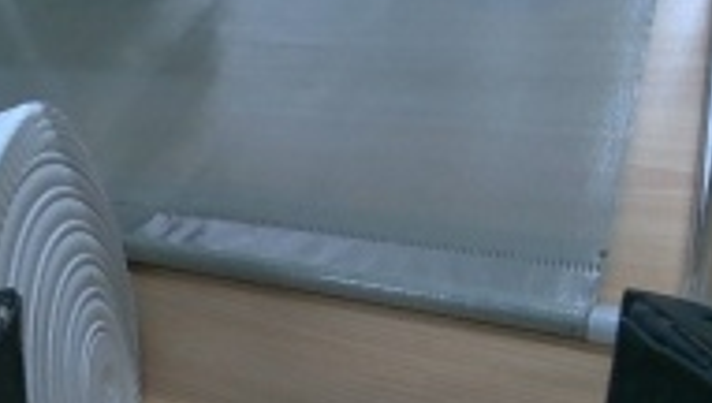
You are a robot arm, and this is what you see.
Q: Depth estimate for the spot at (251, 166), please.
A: 34.2 centimetres
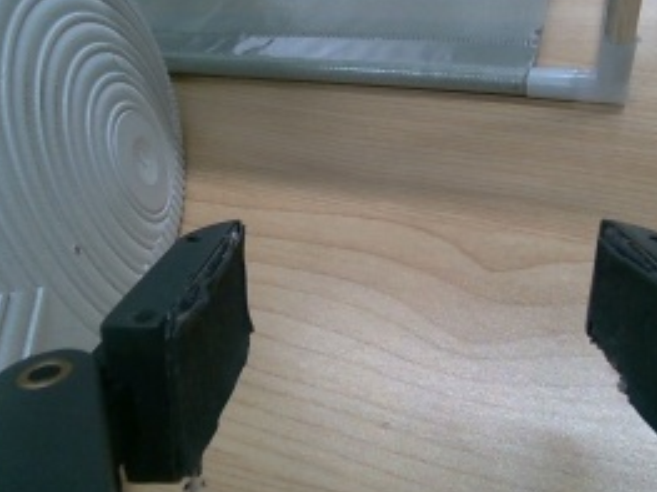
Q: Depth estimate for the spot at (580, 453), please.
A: 13.5 centimetres
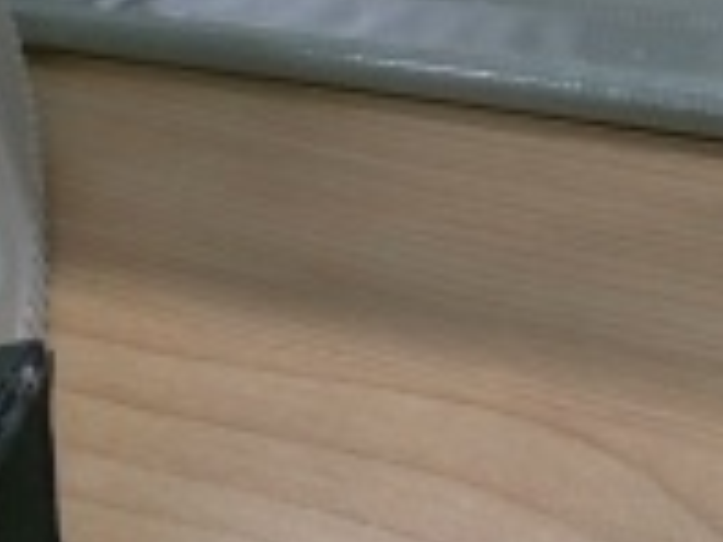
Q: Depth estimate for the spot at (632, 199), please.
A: 21.4 centimetres
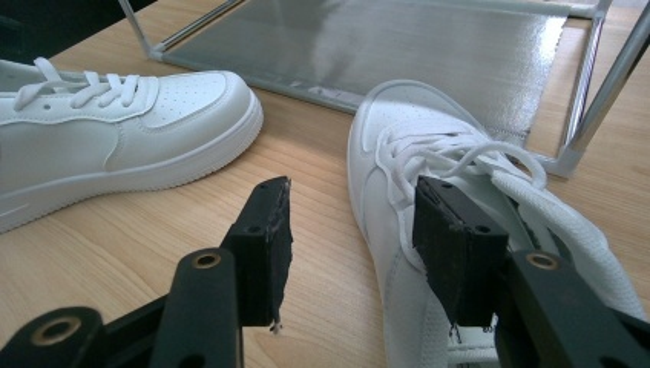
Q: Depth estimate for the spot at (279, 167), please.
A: 28.4 centimetres
